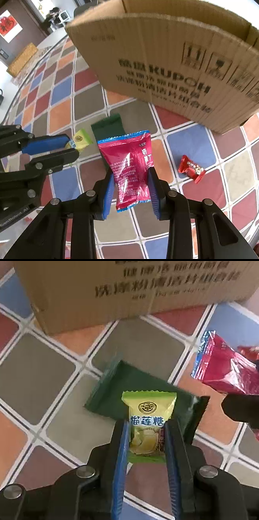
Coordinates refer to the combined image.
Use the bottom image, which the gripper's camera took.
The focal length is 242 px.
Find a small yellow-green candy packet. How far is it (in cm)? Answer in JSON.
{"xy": [148, 418], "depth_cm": 12.4}
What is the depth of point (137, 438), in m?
0.122
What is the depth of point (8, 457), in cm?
17.2
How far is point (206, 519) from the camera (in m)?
0.065
